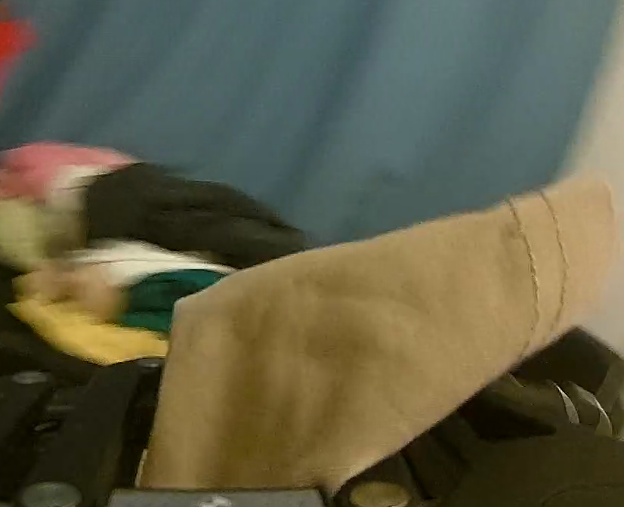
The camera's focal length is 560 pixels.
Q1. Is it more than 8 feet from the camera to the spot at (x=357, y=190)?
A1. no

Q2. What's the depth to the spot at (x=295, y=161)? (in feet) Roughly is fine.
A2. 4

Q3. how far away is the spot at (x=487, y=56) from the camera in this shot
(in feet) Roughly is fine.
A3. 5

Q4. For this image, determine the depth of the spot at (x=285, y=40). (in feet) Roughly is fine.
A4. 4

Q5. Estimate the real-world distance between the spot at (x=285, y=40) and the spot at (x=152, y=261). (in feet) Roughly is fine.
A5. 2

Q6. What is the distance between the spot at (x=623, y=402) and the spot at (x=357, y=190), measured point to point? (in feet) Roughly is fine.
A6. 3

